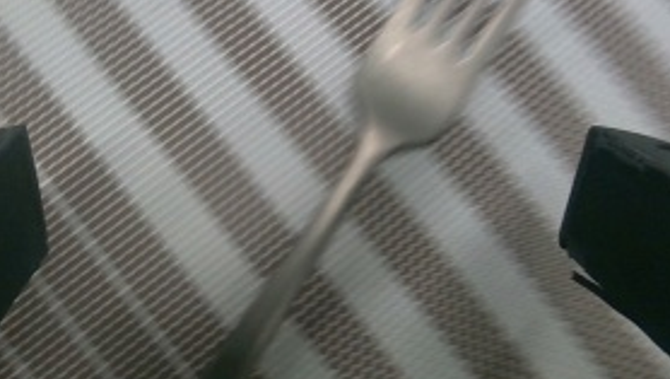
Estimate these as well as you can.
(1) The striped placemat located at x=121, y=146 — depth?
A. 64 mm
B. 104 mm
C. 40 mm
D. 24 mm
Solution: B.
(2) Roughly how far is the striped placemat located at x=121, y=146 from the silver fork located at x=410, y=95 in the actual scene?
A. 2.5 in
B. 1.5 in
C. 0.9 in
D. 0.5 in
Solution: A.
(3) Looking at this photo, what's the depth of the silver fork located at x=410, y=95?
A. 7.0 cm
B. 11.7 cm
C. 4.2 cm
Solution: B.
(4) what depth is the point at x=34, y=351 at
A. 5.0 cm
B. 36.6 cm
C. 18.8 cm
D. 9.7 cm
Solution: D.
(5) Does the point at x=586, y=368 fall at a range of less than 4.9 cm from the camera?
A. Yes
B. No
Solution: B.
